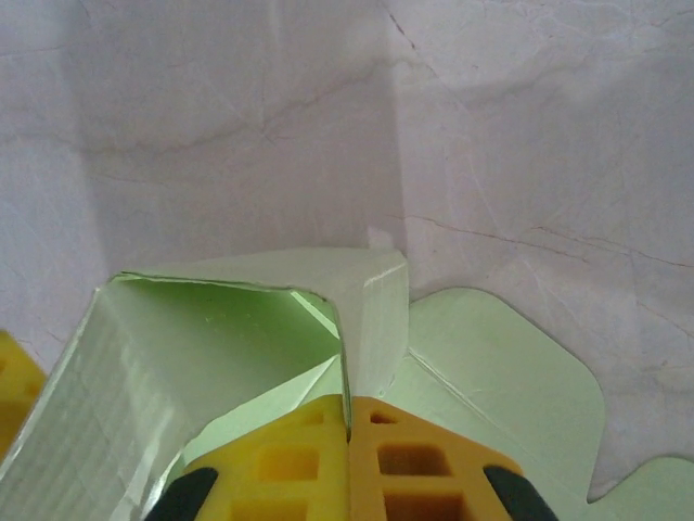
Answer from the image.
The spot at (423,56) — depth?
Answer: 6 inches
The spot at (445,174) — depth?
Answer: 6 inches
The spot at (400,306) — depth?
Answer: 6 inches
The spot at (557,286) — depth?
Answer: 6 inches
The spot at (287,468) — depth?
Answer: 3 inches
